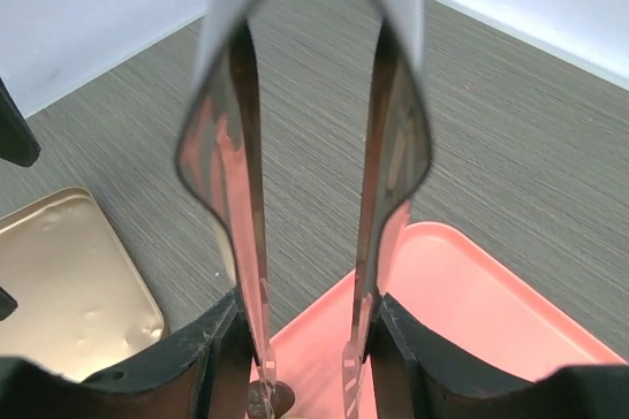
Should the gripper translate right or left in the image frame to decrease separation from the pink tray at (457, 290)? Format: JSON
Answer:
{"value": "right"}
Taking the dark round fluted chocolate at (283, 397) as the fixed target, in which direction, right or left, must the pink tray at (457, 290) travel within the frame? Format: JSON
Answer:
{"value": "left"}
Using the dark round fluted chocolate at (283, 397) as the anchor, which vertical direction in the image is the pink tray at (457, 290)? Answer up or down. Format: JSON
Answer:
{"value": "up"}
